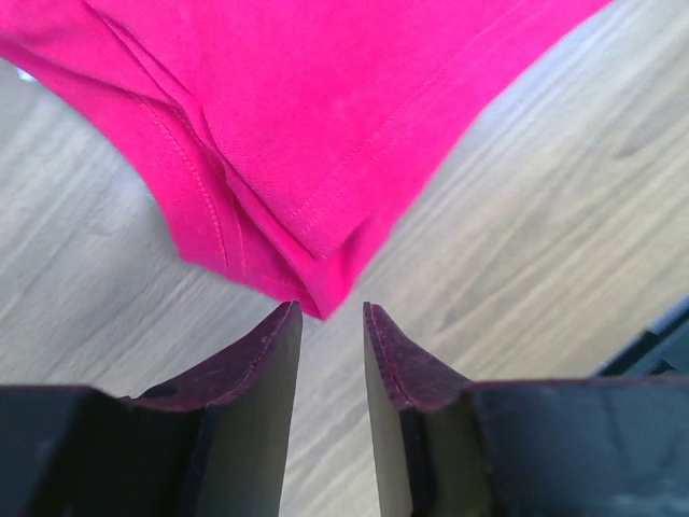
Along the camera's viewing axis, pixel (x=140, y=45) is 137 millimetres out.
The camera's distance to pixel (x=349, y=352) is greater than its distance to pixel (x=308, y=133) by 60 millimetres.
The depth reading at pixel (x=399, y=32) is 152 millimetres.
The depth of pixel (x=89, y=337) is 186 millimetres.
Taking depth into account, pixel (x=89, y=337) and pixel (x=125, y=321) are 17 millimetres apart.
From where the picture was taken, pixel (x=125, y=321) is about 186 millimetres away.
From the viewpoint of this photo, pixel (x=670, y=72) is 193 millimetres away.
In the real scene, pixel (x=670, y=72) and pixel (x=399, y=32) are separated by 136 millimetres, point to point.
